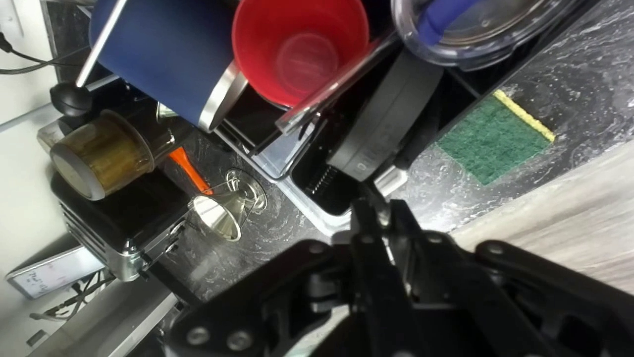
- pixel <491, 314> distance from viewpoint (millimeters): 83
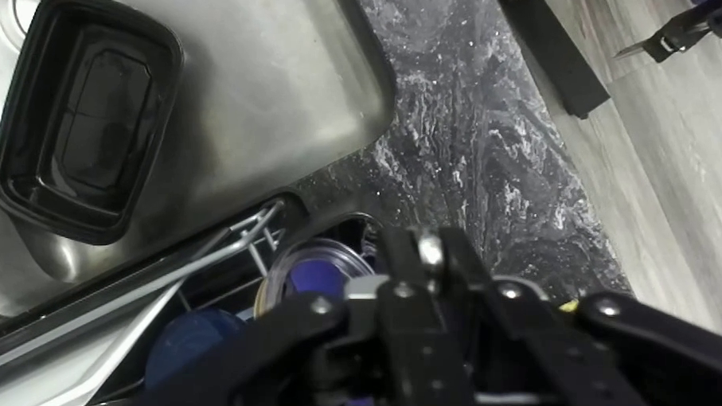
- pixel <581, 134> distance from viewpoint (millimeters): 1301
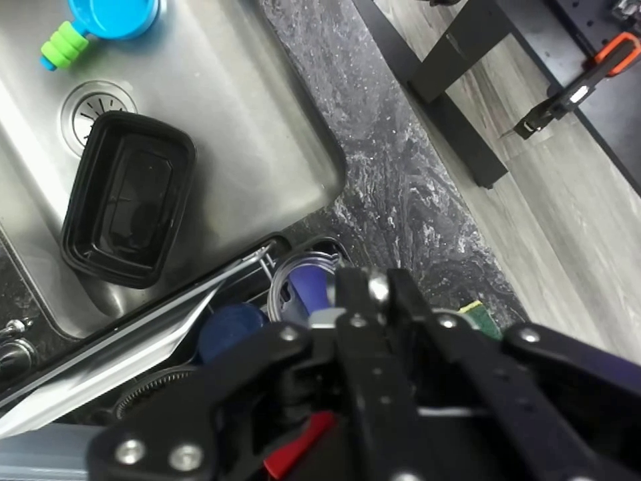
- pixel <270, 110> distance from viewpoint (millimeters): 678
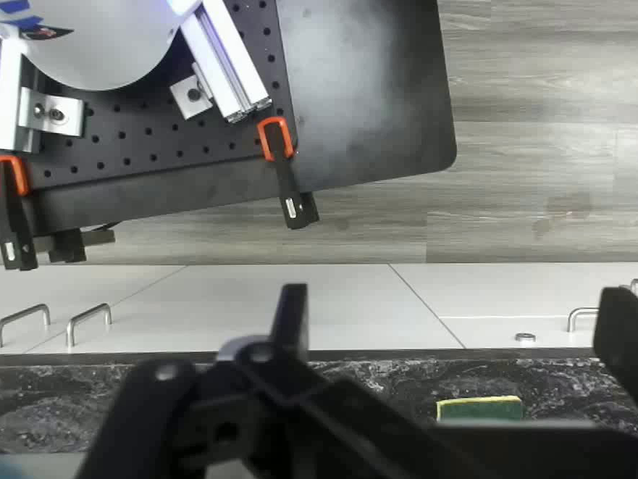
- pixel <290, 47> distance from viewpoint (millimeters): 525
